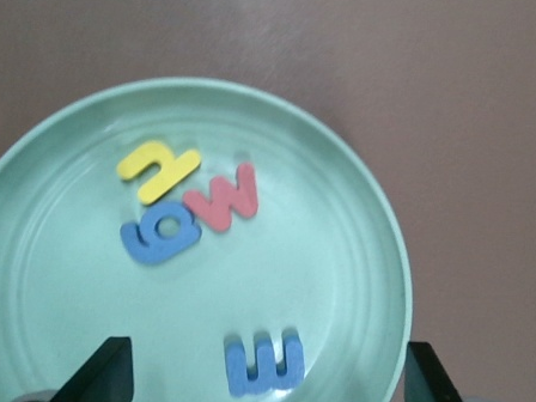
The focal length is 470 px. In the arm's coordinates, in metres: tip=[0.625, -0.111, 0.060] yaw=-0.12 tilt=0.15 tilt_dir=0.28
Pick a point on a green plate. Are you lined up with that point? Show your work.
Green plate: at (7, 255)
Where the gripper would land: (261, 312)
Offset right in the picture ≈ -0.113 m
Offset up in the picture ≈ 0.033 m
Picture right, in the arm's axes = (cos(yaw), sin(yaw)) = (cos(-0.12), sin(-0.12)) = (0.993, -0.120)
Picture up, in the arm's axes = (-sin(yaw), cos(yaw)) = (0.120, 0.993)
Move = offset right * picture right + offset up * picture up = -0.113 * (0.993, -0.120) + 0.033 * (0.120, 0.993) = (-0.108, 0.046) m
New position = tip + move = (0.625, -0.111) + (-0.108, 0.046) = (0.517, -0.065) m
Distance to move = sqrt((-0.108)^2 + 0.046^2) = 0.117 m
Lined up (within 0.02 m)? 0.117 >= 0.02, so no
